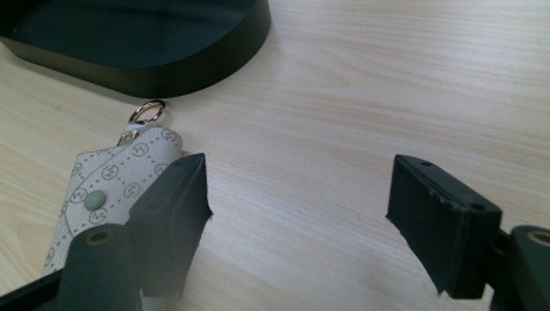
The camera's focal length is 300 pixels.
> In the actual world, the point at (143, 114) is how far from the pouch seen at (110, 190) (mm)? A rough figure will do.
Roughly 82mm
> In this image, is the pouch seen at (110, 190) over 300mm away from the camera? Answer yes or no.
No
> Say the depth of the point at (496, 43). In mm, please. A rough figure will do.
Roughly 196mm
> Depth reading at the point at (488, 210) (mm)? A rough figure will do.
Roughly 65mm
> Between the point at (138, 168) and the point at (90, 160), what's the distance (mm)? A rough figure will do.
Roughly 36mm
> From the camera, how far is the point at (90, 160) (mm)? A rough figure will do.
Roughly 169mm
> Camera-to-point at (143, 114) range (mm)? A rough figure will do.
Roughly 214mm
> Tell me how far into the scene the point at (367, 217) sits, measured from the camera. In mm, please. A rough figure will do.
Roughly 149mm
